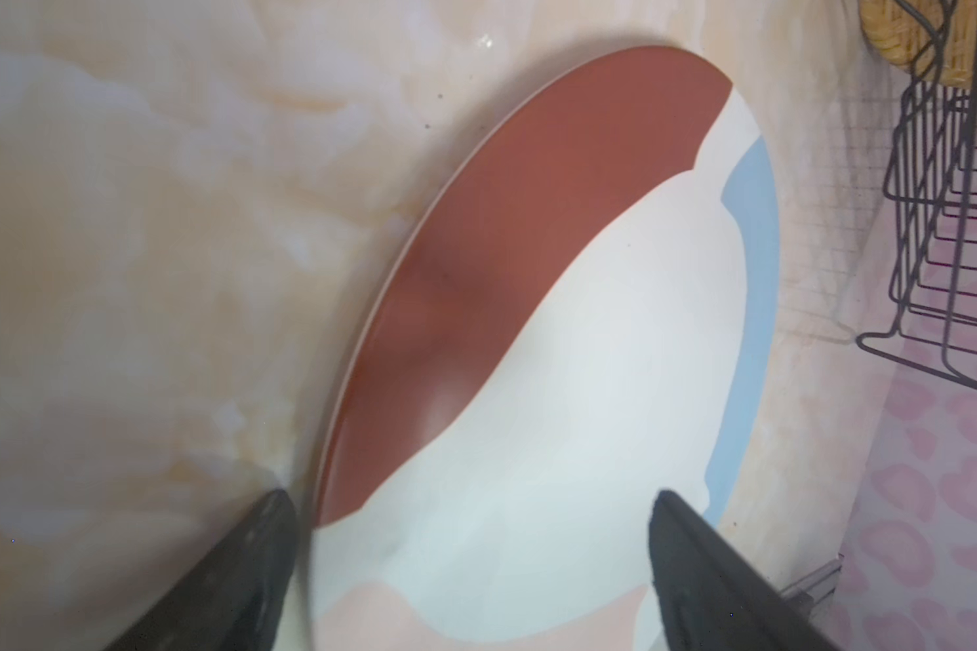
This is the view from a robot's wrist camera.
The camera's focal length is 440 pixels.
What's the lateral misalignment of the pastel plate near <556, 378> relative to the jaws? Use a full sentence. Compared with the fingertips, the pastel plate near <556, 378> sits off to the side by 3.0 cm right.
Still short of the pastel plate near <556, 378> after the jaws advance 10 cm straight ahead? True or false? False.
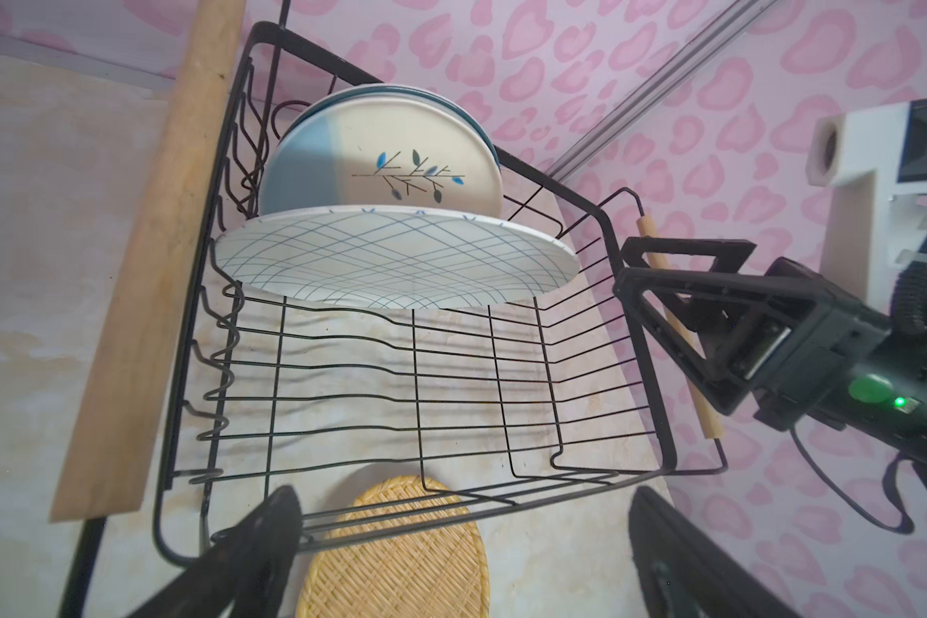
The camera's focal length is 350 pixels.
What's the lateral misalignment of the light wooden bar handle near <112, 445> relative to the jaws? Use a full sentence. Compared with the fingertips, the light wooden bar handle near <112, 445> sits off to the side by 9.6 cm left.
